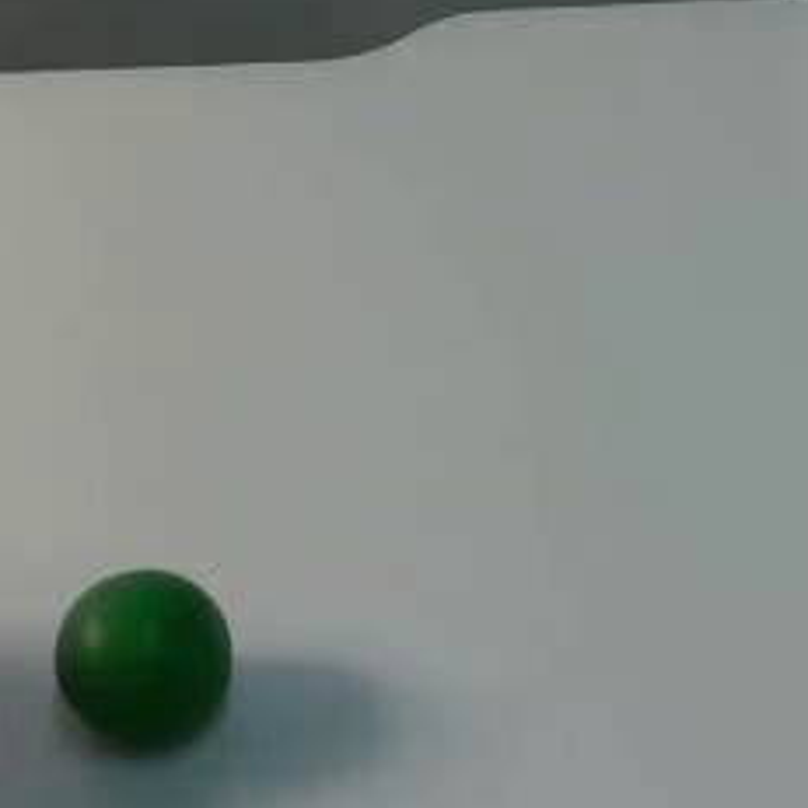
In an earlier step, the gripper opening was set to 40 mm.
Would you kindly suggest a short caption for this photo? Green ball on a pale surface
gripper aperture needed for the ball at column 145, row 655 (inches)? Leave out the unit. 1.7
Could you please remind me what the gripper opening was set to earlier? The gripper opening was set to 40 mm.
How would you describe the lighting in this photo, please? Dim, with soft shadows
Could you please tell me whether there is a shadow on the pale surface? Yes, there is a soft shadow on the pale surface.
